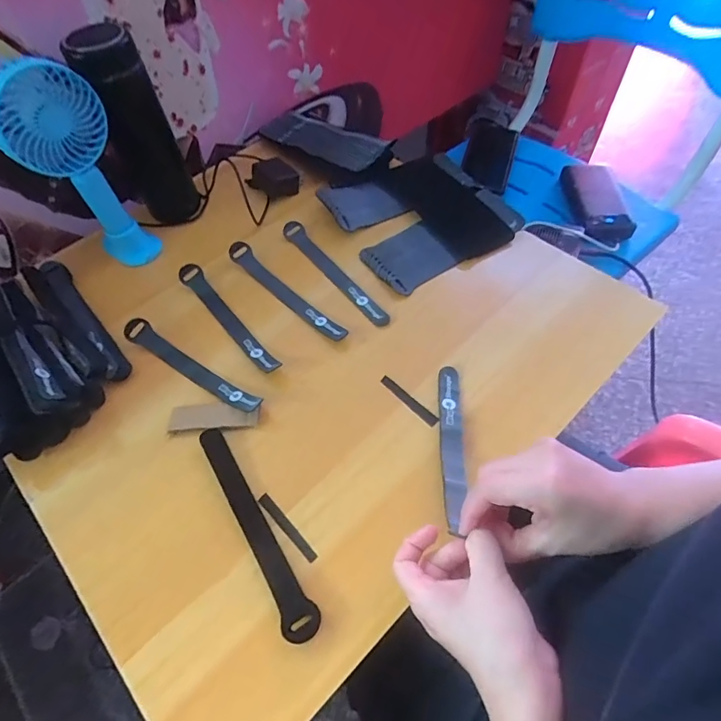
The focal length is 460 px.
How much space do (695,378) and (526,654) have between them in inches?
48.15

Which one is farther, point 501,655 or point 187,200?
point 187,200

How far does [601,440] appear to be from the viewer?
1.032 meters

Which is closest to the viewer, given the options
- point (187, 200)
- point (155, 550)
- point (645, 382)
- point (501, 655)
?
point (501, 655)

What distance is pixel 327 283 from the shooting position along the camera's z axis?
0.558 meters

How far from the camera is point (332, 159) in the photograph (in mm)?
698

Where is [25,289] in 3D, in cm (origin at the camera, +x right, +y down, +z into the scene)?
(-41.3, -8.7, 56.4)

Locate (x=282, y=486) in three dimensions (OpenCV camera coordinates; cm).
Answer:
(-7.0, 11.4, 41.3)

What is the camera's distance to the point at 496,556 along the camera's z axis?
292 millimetres

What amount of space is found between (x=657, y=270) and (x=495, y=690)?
5.311 ft

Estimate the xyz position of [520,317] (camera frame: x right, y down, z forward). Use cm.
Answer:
(18.7, -5.1, 53.7)

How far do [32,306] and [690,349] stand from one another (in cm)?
147.2

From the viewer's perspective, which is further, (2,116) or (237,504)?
(2,116)

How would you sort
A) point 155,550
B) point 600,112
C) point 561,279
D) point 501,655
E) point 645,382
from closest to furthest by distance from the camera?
point 501,655
point 155,550
point 561,279
point 645,382
point 600,112

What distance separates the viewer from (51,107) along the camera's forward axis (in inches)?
19.41

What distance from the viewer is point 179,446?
445 millimetres

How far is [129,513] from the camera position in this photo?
1.376 feet

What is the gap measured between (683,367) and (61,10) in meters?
1.454

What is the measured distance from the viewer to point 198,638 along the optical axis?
347mm

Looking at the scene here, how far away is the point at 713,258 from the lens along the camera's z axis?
167.3 centimetres

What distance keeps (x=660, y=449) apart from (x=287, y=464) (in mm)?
384

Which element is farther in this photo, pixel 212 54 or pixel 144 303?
pixel 212 54

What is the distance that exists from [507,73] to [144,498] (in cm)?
184.0
